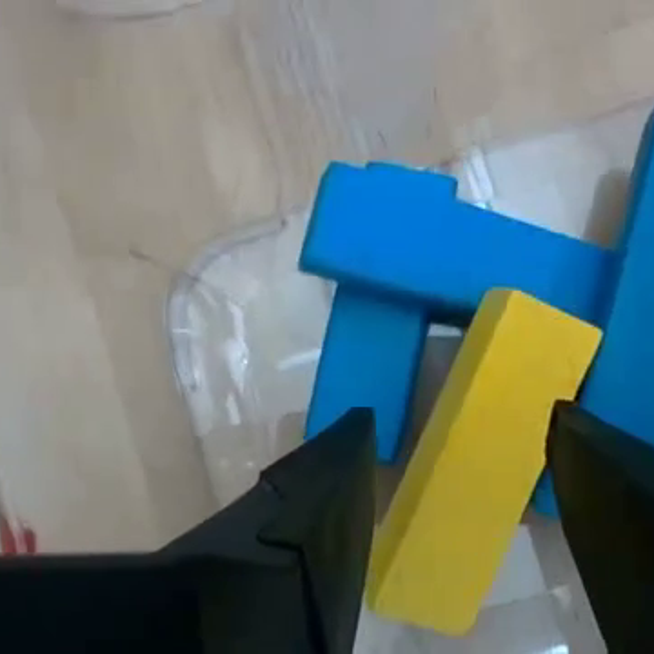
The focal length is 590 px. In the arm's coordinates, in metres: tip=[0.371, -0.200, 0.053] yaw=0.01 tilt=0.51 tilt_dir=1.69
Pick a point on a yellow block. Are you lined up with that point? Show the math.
Yellow block: at (480, 453)
Where the gripper would land: (460, 427)
Offset right in the image ≈ 0.005 m
Offset up in the image ≈ -0.006 m
Image right, in the arm's axes = (cos(yaw), sin(yaw)) = (cos(0.01), sin(0.01)) = (1.000, 0.010)
Image up, in the arm's axes = (-sin(yaw), cos(yaw)) = (-0.010, 1.000)
Move = offset right × image right + offset up × image up = 0.005 × (1.000, 0.010) + (-0.006) × (-0.010, 1.000) = (0.005, -0.006) m
Target = tip + move = (0.371, -0.200) + (0.005, -0.006) = (0.376, -0.206) m
Distance to move = √(0.005² + (-0.006)²) = 0.008 m
Lined up (within 0.02 m)? 0.008 < 0.02, so yes
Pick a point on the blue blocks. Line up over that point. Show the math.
Blue blocks: at (442, 255)
Where the gripper would land: (460, 427)
Offset right in the image ≈ -0.004 m
Offset up in the image ≈ 0.040 m
Image right, in the arm's axes = (cos(yaw), sin(yaw)) = (cos(0.01), sin(0.01)) = (1.000, 0.010)
Image up, in the arm's axes = (-sin(yaw), cos(yaw)) = (-0.010, 1.000)
Move = offset right × image right + offset up × image up = -0.004 × (1.000, 0.010) + 0.040 × (-0.010, 1.000) = (-0.004, 0.040) m
Target = tip + move = (0.371, -0.200) + (-0.004, 0.040) = (0.367, -0.160) m
Distance to move = √((-0.004)² + 0.040²) = 0.040 m
Lined up before moving (within 0.02 m)? 0.040 ≥ 0.02, so no
